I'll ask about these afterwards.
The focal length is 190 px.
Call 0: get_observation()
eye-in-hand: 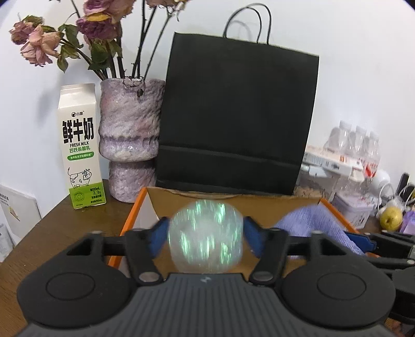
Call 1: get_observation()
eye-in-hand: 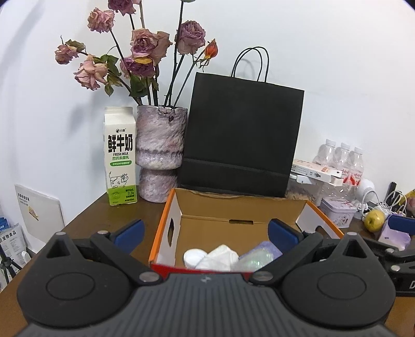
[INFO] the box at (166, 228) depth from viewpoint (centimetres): 29.1
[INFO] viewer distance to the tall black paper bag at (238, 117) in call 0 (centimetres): 30.5
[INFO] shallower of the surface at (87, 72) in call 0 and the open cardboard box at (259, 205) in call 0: open cardboard box at (259, 205) in call 0
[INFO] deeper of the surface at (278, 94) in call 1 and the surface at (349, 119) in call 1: surface at (349, 119) in call 1
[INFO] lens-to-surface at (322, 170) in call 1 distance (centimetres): 41.9
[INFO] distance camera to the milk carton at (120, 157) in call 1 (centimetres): 41.3
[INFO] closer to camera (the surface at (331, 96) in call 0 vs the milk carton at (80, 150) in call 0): milk carton at (80, 150) in call 0
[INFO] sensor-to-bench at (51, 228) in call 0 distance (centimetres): 25.2
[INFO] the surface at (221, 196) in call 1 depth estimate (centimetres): 42.4
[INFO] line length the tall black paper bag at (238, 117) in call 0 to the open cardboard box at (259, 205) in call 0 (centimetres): 15.5
